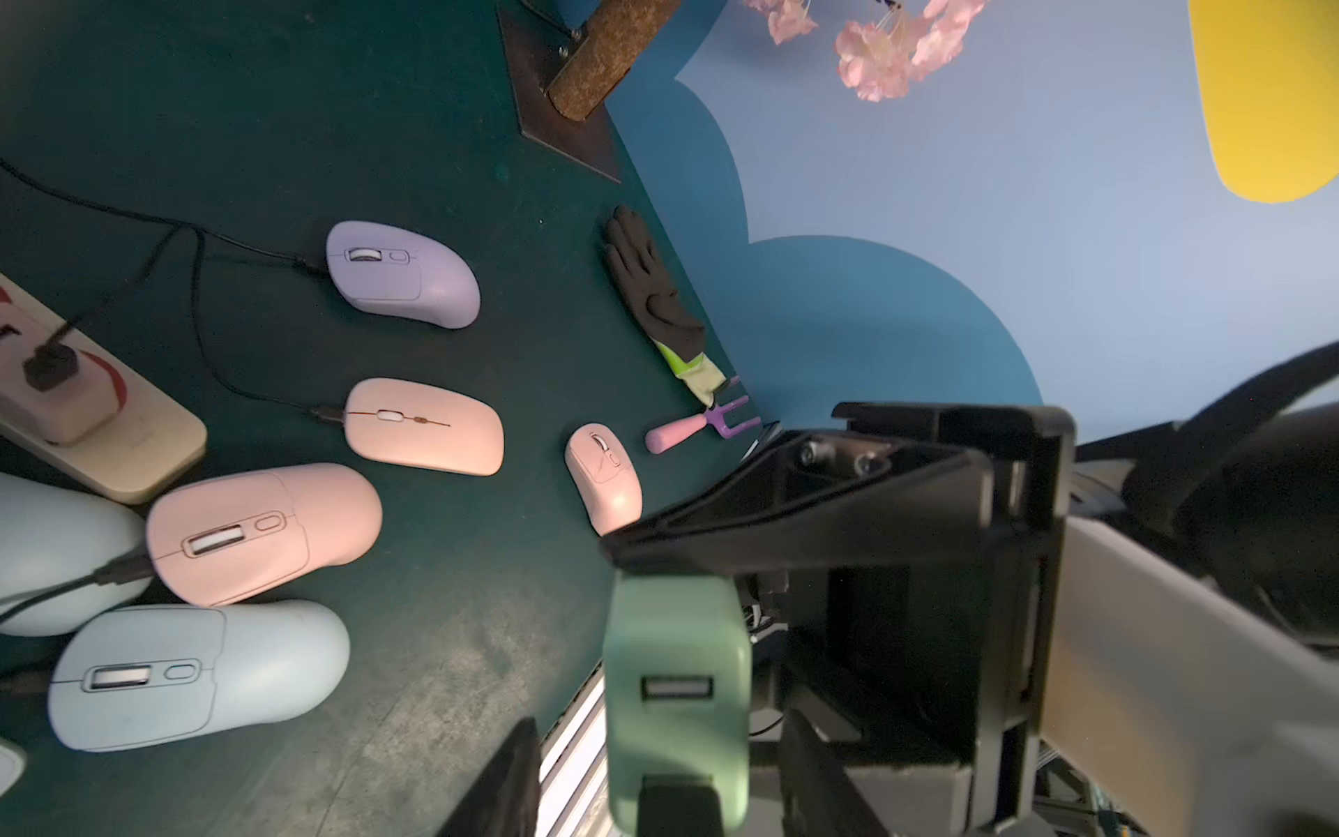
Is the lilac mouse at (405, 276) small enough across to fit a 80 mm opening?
Yes.
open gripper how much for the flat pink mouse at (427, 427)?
About 55 mm, judging by the image.
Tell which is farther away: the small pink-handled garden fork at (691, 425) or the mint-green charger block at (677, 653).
The small pink-handled garden fork is farther.
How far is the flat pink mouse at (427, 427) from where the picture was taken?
Maybe 326 mm.
